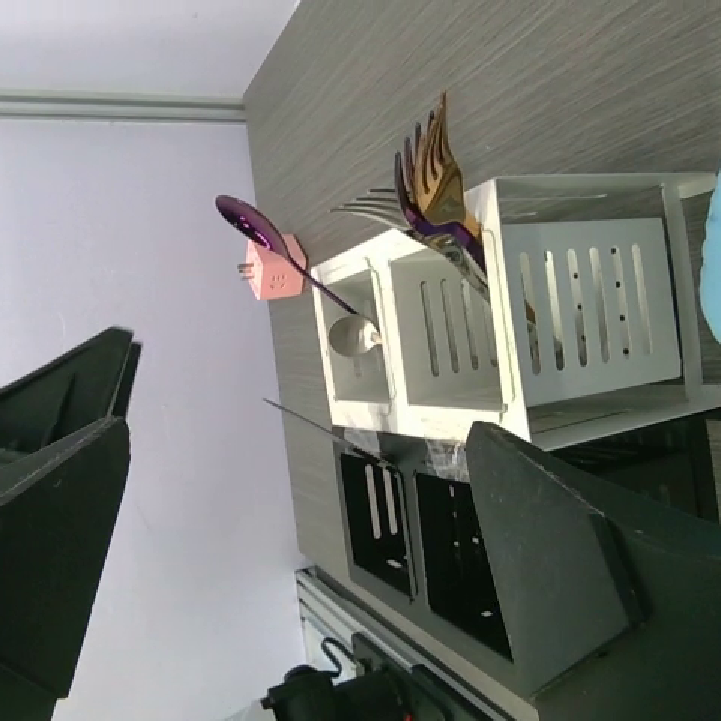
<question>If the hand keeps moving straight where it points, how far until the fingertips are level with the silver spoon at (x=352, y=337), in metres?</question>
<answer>approximately 0.178m</answer>
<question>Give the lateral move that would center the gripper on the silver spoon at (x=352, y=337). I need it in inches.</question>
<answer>1.3in right</answer>
